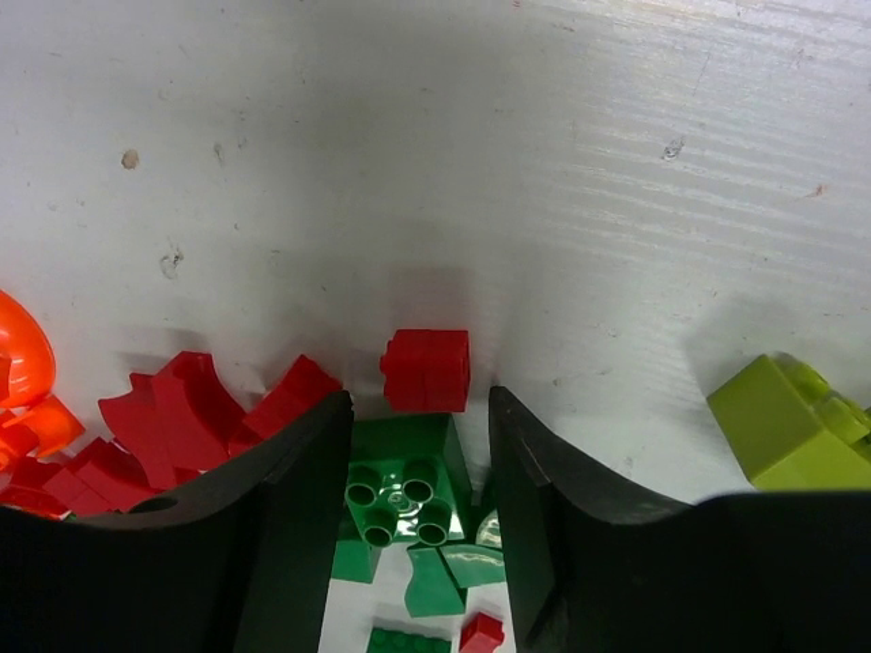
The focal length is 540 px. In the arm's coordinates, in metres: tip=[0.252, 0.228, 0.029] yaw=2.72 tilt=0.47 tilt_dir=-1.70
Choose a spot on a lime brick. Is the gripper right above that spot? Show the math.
Lime brick: at (790, 422)
Spot straight below the gripper: (419, 399)
Error right in the picture ≈ 0.085 m
Error up in the picture ≈ 0.012 m, ignoring height (the point only appears below the landing spot because of the viewpoint)
Picture right, in the arm's axes = (cos(yaw), sin(yaw)) = (cos(2.72), sin(2.72)) = (-0.912, 0.409)
Picture up, in the arm's axes = (-sin(yaw), cos(yaw)) = (-0.409, -0.912)
Move = error right · picture right + error up · picture up = 0.085 · (-0.912, 0.409) + 0.012 · (-0.409, -0.912) = (-0.082, 0.024) m
Goal = tip + move = (0.252, 0.228) + (-0.082, 0.024) = (0.170, 0.252) m
Distance to move = √((-0.082)² + 0.024²) = 0.085 m
Lined up (within 0.02 m)? 0.085 ≥ 0.02, so no
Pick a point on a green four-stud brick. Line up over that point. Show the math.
Green four-stud brick: at (402, 483)
Spot straight below the gripper: (419, 399)
Error right in the picture ≈ -0.002 m
Error up in the picture ≈ -0.014 m
Picture right, in the arm's axes = (cos(yaw), sin(yaw)) = (cos(2.72), sin(2.72)) = (-0.912, 0.409)
Picture up, in the arm's axes = (-sin(yaw), cos(yaw)) = (-0.409, -0.912)
Move = error right · picture right + error up · picture up = -0.002 · (-0.912, 0.409) + (-0.014) · (-0.409, -0.912) = (0.008, 0.012) m
Goal = tip + move = (0.252, 0.228) + (0.008, 0.012) = (0.260, 0.240) m
Distance to move = √(0.008² + 0.012²) = 0.014 m
Already lined up (within 0.02 m)? 0.014 < 0.02, so yes
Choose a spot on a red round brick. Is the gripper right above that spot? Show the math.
Red round brick: at (426, 370)
Spot straight below the gripper: (419, 399)
Error right in the picture ≈ 0.004 m
Error up in the picture ≈ 0.016 m
Picture right, in the arm's axes = (cos(yaw), sin(yaw)) = (cos(2.72), sin(2.72)) = (-0.912, 0.409)
Picture up, in the arm's axes = (-sin(yaw), cos(yaw)) = (-0.409, -0.912)
Move = error right · picture right + error up · picture up = 0.004 · (-0.912, 0.409) + 0.016 · (-0.409, -0.912) = (-0.010, -0.013) m
Goal = tip + move = (0.252, 0.228) + (-0.010, -0.013) = (0.242, 0.215) m
Distance to move = √((-0.010)² + (-0.013)²) = 0.016 m
Lined up (within 0.02 m)? 0.016 < 0.02, so yes
